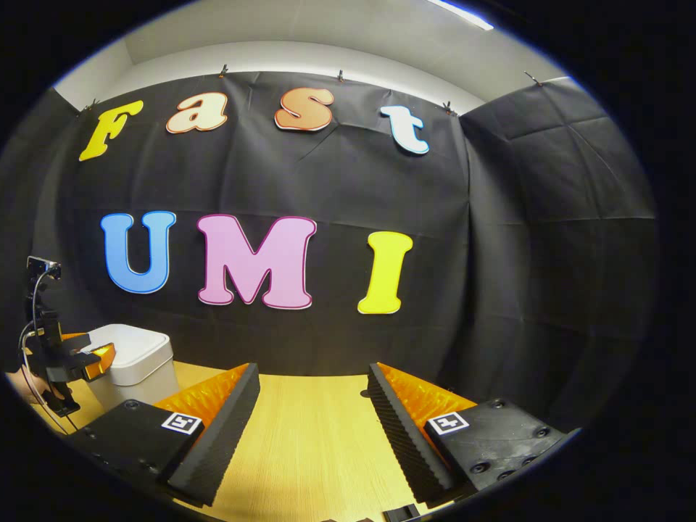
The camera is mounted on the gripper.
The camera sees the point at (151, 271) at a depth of fifty-three centimetres.
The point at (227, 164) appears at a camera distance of fifty-six centimetres.
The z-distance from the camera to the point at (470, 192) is eighty-two centimetres.
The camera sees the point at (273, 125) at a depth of fifty-nine centimetres.
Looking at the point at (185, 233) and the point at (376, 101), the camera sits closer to the point at (185, 233).
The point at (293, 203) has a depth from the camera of sixty-two centimetres.
